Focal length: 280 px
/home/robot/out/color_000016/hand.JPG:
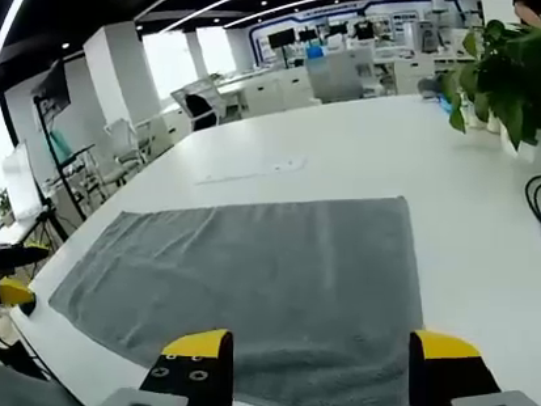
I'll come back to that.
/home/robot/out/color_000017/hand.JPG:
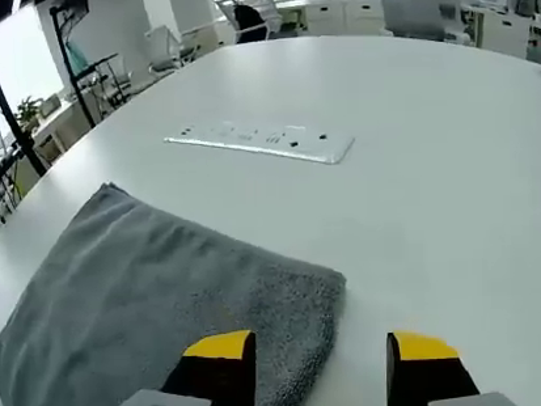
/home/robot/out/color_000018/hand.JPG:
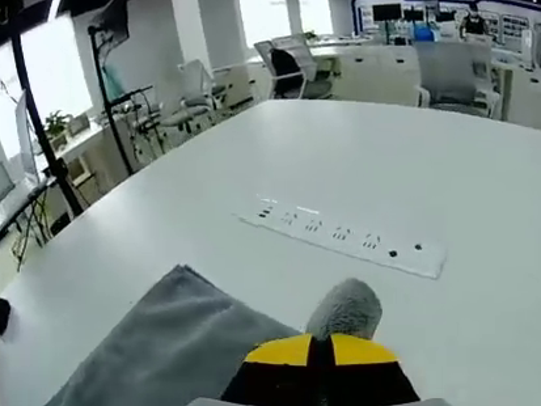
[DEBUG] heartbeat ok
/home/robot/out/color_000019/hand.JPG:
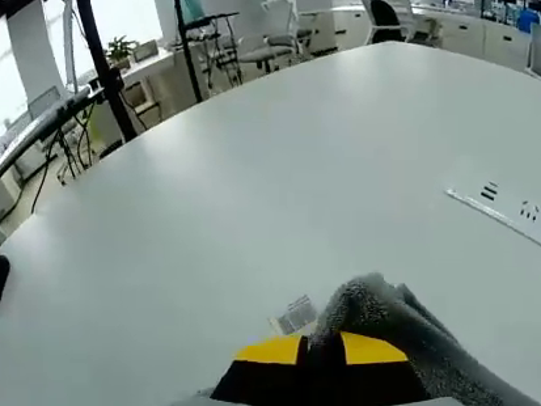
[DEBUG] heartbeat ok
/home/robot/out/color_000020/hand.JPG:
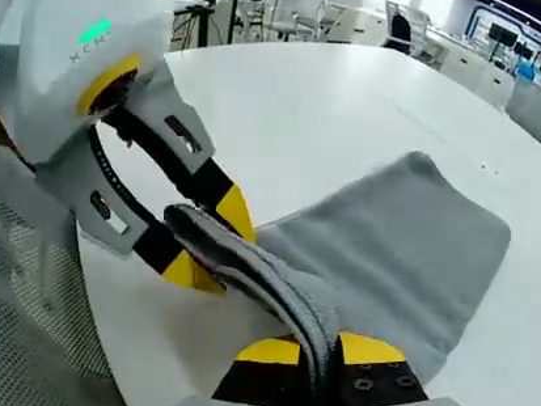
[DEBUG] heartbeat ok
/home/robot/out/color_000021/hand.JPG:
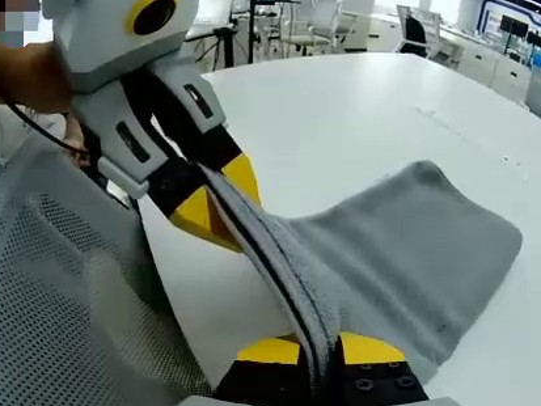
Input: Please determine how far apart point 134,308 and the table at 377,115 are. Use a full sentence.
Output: Taking depth into account, point 134,308 and the table at 377,115 are 50.0 centimeters apart.
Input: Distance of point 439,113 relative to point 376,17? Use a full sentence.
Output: Going straight from point 376,17 to point 439,113 covers 360.4 centimeters.
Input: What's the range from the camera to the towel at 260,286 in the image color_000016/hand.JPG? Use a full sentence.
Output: The depth of the towel at 260,286 in the image color_000016/hand.JPG is 34.5 centimeters.
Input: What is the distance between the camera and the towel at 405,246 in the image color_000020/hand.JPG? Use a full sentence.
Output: The camera depth at the towel at 405,246 in the image color_000020/hand.JPG is 25.4 centimeters.
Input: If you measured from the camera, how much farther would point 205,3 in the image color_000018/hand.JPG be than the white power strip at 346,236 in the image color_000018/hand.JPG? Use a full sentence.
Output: Measured from the camera, point 205,3 in the image color_000018/hand.JPG sits behind the white power strip at 346,236 in the image color_000018/hand.JPG by 302.3 centimeters.
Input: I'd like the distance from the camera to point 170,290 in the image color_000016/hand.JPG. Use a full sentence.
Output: In camera coordinates, point 170,290 in the image color_000016/hand.JPG has a depth of 38.8 centimeters.
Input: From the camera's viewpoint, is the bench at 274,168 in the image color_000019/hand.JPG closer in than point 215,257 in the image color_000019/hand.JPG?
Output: no
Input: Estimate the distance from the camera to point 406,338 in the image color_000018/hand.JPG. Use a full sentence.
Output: The range from the camera to point 406,338 in the image color_000018/hand.JPG is 20.9 centimeters.
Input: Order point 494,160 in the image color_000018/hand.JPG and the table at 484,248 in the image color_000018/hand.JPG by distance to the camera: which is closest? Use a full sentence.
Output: Between point 494,160 in the image color_000018/hand.JPG and the table at 484,248 in the image color_000018/hand.JPG, the lens is nearest to the table at 484,248 in the image color_000018/hand.JPG.
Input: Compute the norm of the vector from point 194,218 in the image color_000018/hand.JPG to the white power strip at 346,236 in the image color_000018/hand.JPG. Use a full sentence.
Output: The distance separating point 194,218 in the image color_000018/hand.JPG and the white power strip at 346,236 in the image color_000018/hand.JPG is roughly 25.4 centimeters.
